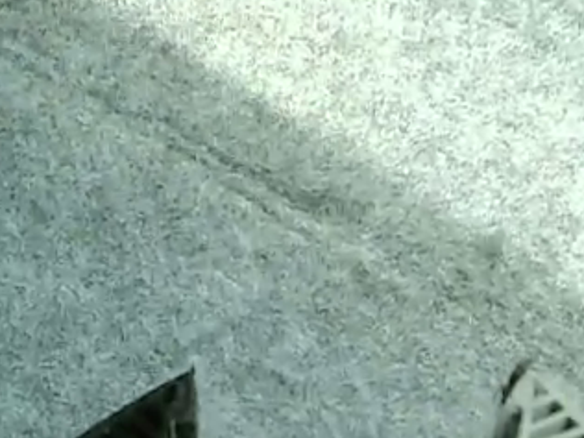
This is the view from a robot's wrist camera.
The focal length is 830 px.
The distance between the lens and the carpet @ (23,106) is 23 cm.
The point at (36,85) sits 23 cm from the camera.
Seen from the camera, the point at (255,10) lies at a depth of 24 cm.
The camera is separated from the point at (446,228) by 23 cm.
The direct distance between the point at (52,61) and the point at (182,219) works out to 6 cm.
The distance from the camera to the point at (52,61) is 23 cm.
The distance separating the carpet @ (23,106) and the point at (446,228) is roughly 12 cm.
